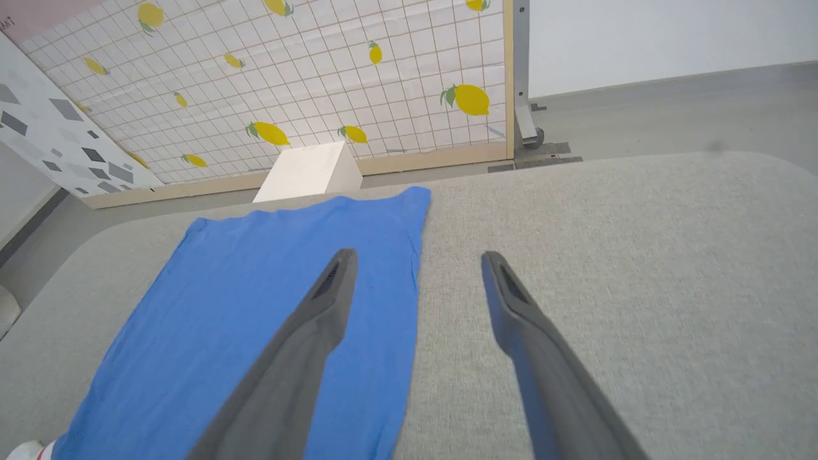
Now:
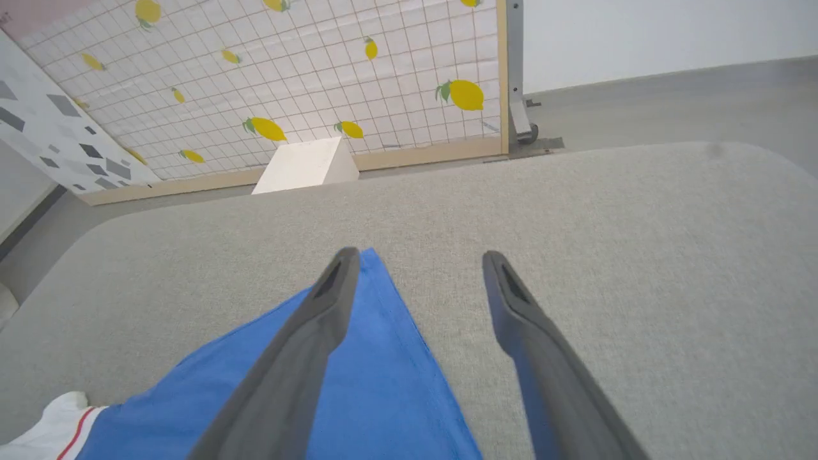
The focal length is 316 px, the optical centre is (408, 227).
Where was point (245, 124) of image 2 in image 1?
[248, 128]
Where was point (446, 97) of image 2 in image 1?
[451, 102]
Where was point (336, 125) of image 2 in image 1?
[340, 130]
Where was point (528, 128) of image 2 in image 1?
[533, 132]
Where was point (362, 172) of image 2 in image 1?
[365, 177]
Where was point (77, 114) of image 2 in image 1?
[79, 118]
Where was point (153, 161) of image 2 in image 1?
[156, 166]
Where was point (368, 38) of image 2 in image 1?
[372, 43]
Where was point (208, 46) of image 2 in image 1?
[211, 50]
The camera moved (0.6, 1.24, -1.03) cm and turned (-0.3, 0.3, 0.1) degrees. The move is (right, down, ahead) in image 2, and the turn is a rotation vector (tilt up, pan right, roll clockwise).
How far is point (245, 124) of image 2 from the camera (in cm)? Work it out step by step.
In image 1: (248, 128)
Lens distortion: small
Corrected for the turn = (248, 128) rotated by (0.3, -0.3, -0.1) degrees = (245, 126)
Parallax in y = 126 − 124 = 2 px, too small to triangulate
Estimated depth ≈ 94.6 cm
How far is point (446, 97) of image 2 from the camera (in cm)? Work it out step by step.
In image 1: (451, 102)
Lens distortion: small
Corrected for the turn = (451, 102) rotated by (0.3, -0.3, -0.1) degrees = (449, 100)
Parallax in x = 449 − 446 = 3 px, too small to triangulate
Estimated depth ≈ 81.3 cm
